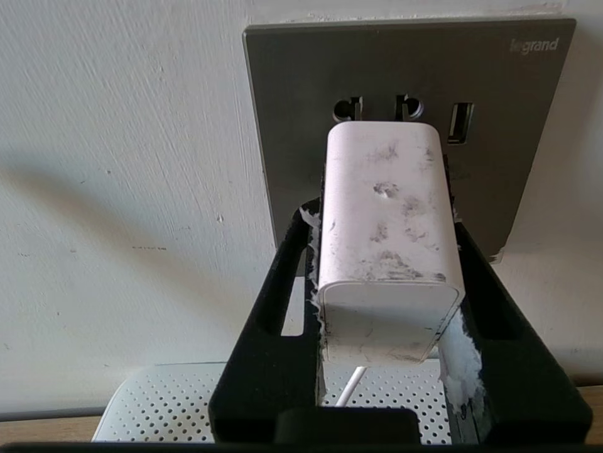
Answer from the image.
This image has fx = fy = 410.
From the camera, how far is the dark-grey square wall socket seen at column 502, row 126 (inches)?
4.6 inches
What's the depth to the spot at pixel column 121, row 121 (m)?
0.132 meters
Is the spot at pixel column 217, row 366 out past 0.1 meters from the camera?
Yes
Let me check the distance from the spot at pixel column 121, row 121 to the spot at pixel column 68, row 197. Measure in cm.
3.9 centimeters
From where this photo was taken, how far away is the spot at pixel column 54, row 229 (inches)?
6.3 inches
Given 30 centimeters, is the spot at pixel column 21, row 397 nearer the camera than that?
Yes
